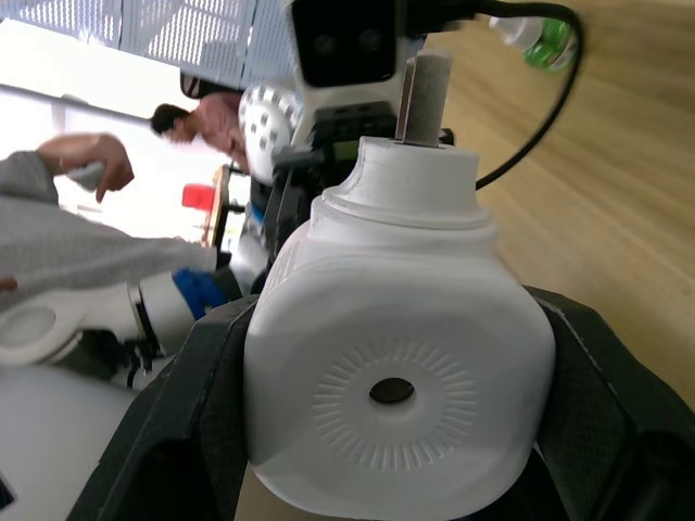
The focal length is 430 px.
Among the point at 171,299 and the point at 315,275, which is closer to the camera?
the point at 315,275

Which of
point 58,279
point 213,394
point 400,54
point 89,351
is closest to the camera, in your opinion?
point 213,394

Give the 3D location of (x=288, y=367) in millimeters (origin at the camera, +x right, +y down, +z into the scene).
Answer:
(-10, 19, 72)

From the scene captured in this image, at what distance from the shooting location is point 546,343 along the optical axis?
73 millimetres

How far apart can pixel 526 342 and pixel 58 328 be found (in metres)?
0.313

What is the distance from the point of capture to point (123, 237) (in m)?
0.814

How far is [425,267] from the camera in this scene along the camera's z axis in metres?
0.071

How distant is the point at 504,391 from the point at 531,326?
13mm

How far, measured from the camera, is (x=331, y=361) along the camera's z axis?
0.239 ft

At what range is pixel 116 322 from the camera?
11.83 inches

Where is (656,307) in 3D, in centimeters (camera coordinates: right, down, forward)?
(20.6, 3.3, 27.7)

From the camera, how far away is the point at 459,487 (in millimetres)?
82

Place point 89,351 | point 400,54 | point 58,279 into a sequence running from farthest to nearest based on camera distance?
point 58,279, point 89,351, point 400,54

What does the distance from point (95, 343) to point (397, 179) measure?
30.0 cm

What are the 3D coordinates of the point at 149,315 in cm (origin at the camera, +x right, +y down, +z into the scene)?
(-14.6, 4.3, 31.3)

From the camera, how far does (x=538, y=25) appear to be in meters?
0.355

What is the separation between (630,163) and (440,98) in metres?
0.312

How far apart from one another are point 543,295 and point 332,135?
13.6 cm

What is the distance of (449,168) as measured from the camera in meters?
0.072

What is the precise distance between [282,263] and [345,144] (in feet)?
0.415

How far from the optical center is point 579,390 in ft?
0.222

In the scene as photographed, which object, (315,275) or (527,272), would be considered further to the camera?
(527,272)

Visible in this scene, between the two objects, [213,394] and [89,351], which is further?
[89,351]
